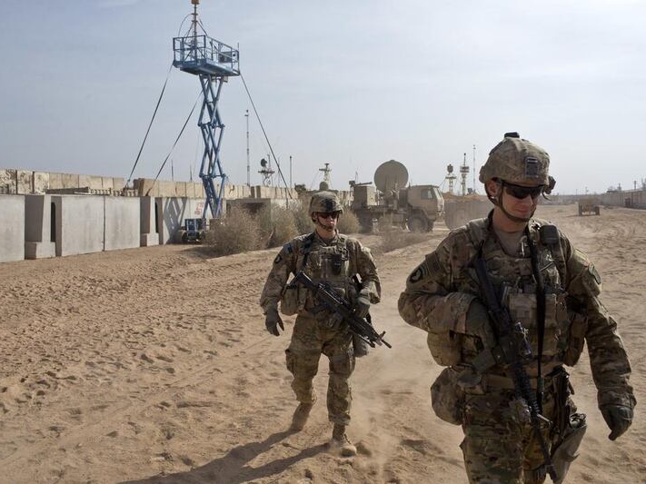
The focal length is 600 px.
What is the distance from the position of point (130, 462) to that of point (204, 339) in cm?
347

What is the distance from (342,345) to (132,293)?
7524 mm

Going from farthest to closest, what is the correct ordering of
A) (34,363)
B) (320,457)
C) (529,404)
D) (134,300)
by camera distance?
(134,300) → (34,363) → (320,457) → (529,404)

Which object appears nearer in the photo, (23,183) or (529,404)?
(529,404)

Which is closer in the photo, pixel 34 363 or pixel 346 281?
pixel 346 281

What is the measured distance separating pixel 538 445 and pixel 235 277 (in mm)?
10939

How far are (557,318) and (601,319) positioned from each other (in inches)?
9.8

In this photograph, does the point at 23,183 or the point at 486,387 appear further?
the point at 23,183

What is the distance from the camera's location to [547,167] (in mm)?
2596

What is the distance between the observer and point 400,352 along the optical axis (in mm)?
6913

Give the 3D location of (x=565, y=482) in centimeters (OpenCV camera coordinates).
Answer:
(151, 150, 372)

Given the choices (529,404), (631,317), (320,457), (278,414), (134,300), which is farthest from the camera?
(134,300)

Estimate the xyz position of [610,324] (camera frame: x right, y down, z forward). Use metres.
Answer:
(1.23, 0.36, 2.57)

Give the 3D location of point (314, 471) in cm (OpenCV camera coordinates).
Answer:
(-5, 150, 390)

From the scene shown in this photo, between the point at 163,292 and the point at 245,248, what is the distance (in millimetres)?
7093

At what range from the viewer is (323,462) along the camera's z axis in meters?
4.04

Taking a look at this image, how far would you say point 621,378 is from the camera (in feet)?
8.17

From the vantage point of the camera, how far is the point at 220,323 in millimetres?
8391

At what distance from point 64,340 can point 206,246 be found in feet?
36.1

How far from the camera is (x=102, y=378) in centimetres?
587

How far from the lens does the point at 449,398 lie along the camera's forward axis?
2.58 meters

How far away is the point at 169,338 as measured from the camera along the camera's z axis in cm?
748

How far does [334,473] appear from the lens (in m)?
3.89
